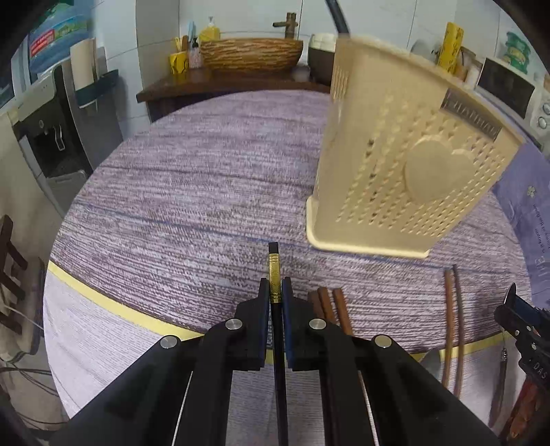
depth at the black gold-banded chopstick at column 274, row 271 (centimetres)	13
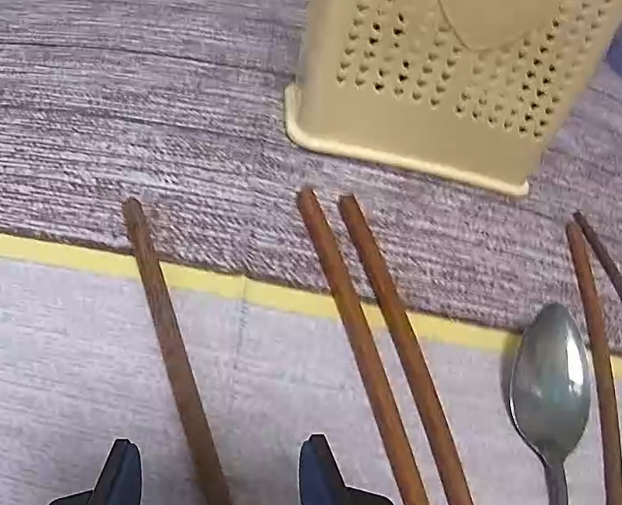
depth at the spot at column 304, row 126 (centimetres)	25
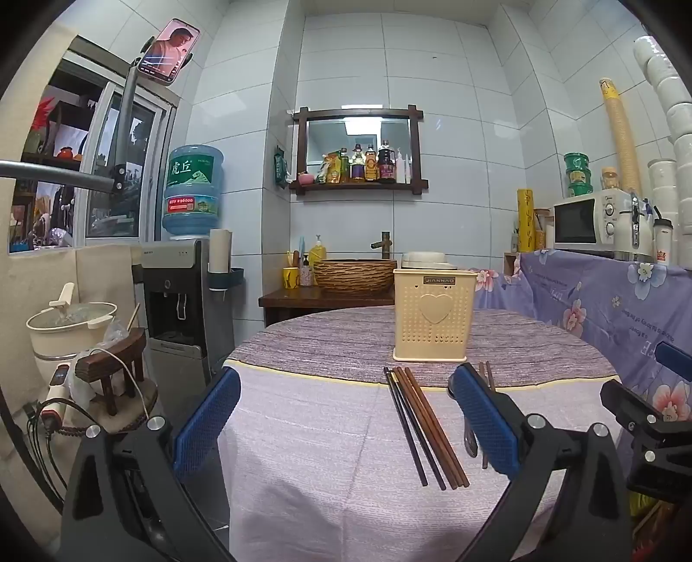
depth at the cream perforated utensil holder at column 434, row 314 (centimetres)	42
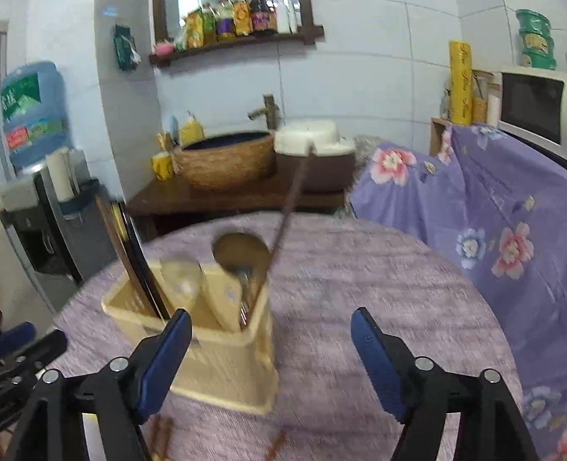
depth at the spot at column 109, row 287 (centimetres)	43
